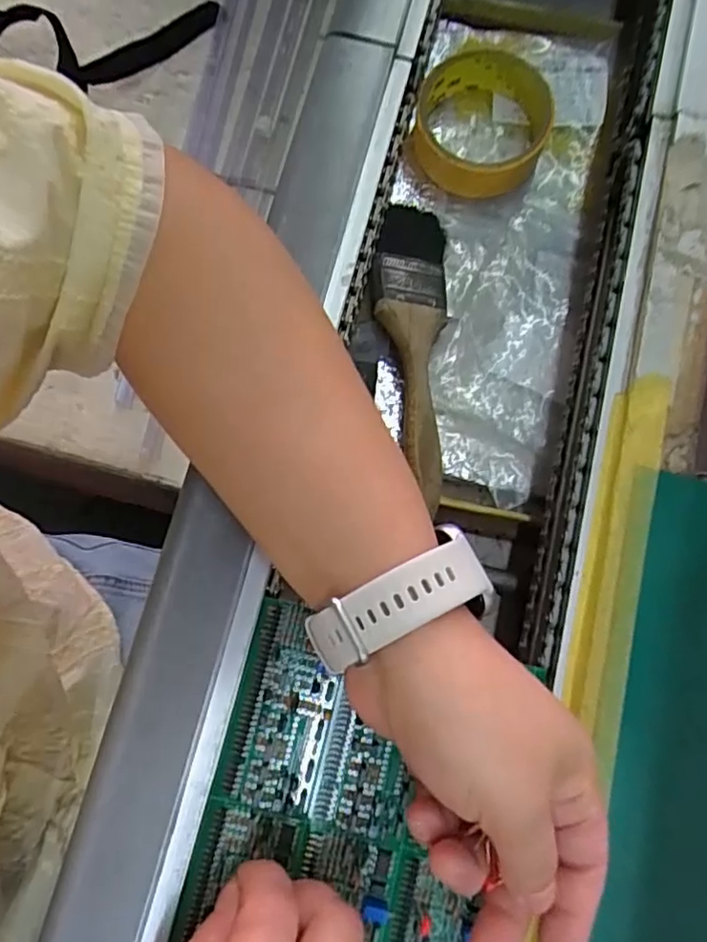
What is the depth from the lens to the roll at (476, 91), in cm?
40.8
